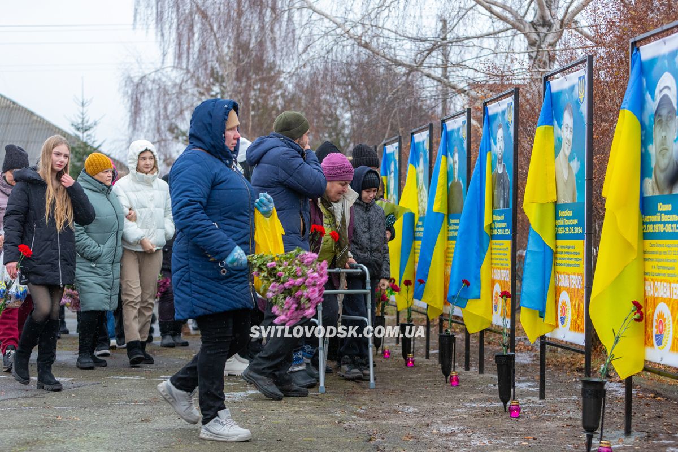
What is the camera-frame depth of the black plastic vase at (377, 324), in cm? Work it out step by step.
Opposite edges: (379, 315), (377, 350)
Actual size parallel to the image plane ≈ 39.0 cm
Apparent size = √((379 - 377)² + (350 - 315)²) = 35 px
Focal length ≈ 860 px
Distance from the camera = focal length · actual size / apparent size = 860 · 39.0 / 35 = 958.3 cm
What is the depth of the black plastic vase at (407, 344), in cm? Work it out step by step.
Opposite edges: (406, 323), (406, 361)
Actual size parallel to the image plane ≈ 39.9 cm
Apparent size = 361 - 323 = 38 px
Distance from the camera = focal length · actual size / apparent size = 860 · 39.9 / 38 = 903.0 cm
